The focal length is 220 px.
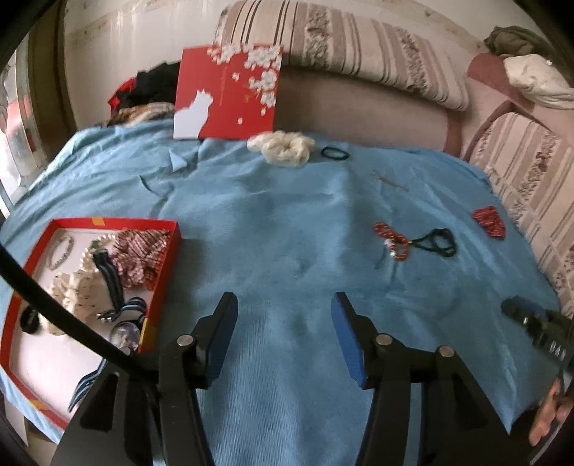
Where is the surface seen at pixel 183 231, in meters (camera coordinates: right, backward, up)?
(-0.130, -0.261, 0.011)

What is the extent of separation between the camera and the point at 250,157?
0.390 m

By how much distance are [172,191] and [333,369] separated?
0.324m

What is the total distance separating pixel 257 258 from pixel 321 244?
0.261ft

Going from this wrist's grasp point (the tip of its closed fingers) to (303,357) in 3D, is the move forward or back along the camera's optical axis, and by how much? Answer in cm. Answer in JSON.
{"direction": "forward", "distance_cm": 4.8}

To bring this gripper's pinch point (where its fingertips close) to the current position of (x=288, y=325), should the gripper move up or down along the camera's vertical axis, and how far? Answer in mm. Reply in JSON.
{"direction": "down", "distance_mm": 46}

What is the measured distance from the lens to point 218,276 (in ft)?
0.740

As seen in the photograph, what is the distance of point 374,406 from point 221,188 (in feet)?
1.054

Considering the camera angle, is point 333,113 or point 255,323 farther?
point 333,113

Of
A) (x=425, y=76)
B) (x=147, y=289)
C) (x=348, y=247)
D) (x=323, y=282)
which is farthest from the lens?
(x=425, y=76)

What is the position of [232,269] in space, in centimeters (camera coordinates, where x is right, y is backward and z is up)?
(-5.8, -23.4, -3.1)

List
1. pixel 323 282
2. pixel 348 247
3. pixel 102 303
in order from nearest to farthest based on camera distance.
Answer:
pixel 102 303 < pixel 323 282 < pixel 348 247

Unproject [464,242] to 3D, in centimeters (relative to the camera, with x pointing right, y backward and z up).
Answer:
(31.2, -29.3, -0.4)

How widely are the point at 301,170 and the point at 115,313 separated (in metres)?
0.348

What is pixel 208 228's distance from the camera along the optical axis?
26.7 cm

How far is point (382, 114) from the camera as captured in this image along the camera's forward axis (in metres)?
0.491

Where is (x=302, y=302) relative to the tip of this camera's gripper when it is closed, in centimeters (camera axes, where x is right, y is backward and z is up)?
(1.8, -8.6, -2.8)

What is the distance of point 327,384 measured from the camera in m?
0.162

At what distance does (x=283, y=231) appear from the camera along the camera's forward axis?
0.904ft

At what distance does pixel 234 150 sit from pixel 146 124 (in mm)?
314

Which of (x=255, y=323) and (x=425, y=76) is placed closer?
(x=255, y=323)

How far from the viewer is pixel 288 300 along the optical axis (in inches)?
8.55

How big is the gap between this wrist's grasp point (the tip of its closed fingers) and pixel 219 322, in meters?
0.052

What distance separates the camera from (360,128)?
1.705 feet

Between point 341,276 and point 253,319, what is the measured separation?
0.108m

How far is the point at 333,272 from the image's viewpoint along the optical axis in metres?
0.243

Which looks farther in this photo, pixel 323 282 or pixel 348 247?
pixel 348 247
